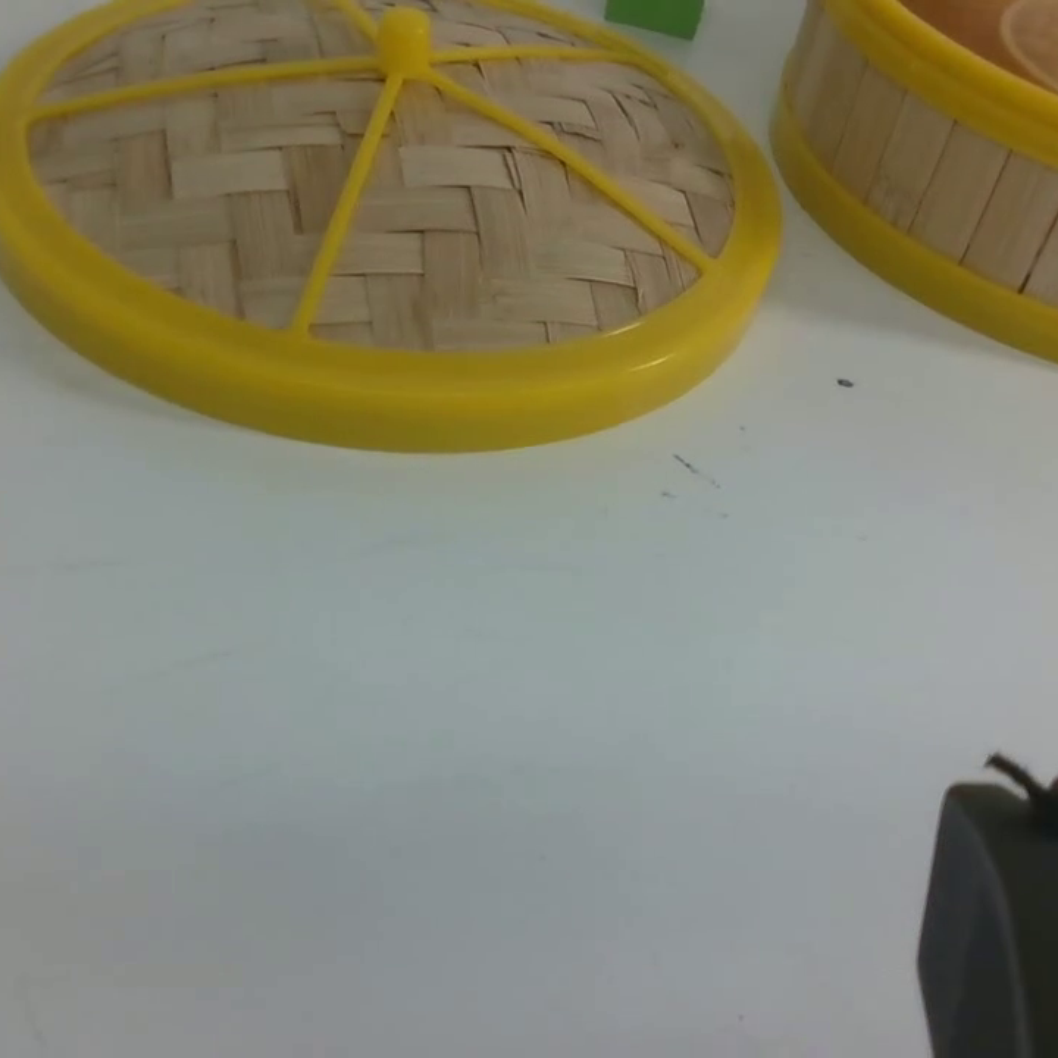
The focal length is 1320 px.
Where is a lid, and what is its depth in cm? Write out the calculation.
Pixel: (413, 178)
Edges: (62, 223), (778, 223)
Apparent span = 778 - 62 = 716 px
Actual span ≈ 19.3 cm
Depth = focal length · actual span / apparent span = 1320 · 19.3 / 716 = 35.6 cm
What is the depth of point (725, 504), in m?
0.31
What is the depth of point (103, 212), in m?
0.32
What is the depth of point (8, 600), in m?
0.26
